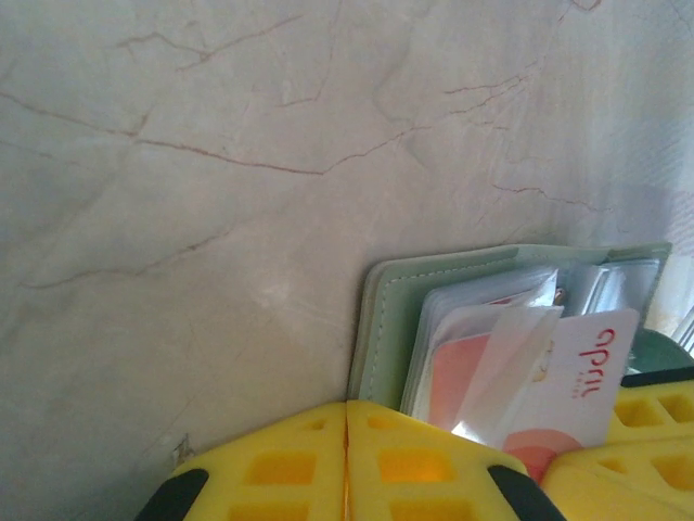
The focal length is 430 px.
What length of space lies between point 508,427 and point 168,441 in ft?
0.264

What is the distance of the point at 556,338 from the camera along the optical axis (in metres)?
0.097

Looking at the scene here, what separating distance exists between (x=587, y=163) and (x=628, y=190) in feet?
0.182

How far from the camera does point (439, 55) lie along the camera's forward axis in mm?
86

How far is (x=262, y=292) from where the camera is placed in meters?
0.071

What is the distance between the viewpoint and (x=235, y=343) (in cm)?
7.0

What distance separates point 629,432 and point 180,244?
128 millimetres

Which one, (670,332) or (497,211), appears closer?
(497,211)

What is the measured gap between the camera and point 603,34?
0.433ft

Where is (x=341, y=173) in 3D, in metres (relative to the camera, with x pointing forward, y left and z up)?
(0.076, 0.000, 0.016)

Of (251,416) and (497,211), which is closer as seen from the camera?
(251,416)

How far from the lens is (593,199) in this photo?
16.1 centimetres

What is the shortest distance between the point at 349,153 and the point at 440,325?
0.042 m

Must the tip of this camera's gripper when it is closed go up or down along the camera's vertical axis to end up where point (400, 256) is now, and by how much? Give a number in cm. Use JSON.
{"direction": "up", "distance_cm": 3.6}

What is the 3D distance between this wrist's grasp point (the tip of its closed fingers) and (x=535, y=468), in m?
0.061

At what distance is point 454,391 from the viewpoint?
0.099m

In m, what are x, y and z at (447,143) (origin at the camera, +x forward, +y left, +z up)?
(0.094, -0.024, 0.026)

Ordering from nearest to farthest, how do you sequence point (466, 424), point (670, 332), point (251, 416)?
1. point (251, 416)
2. point (466, 424)
3. point (670, 332)

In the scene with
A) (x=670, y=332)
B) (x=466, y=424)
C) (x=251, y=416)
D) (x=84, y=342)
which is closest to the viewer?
(x=84, y=342)

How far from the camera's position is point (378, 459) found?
0.221 ft

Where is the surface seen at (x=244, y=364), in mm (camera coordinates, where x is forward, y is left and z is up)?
(72, 16, -17)

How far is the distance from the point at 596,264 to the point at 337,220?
116 mm

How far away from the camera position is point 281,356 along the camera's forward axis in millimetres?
77

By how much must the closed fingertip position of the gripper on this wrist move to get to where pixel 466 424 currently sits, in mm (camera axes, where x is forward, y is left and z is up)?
(10, -30, -4)

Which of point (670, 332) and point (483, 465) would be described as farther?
point (670, 332)

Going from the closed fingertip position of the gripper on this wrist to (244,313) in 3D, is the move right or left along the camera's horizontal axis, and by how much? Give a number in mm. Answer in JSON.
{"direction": "left", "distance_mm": 17}

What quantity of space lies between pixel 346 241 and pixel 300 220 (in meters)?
0.012
